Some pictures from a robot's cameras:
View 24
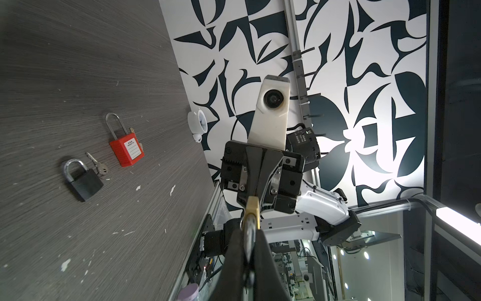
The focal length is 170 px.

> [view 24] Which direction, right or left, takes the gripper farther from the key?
right
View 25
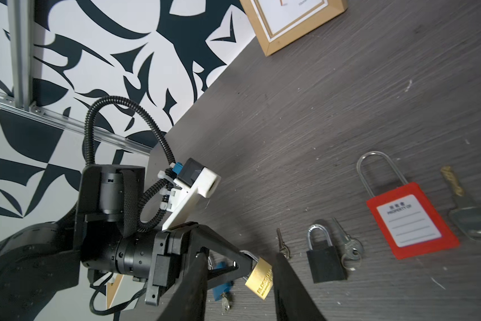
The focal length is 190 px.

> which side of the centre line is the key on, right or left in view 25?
right
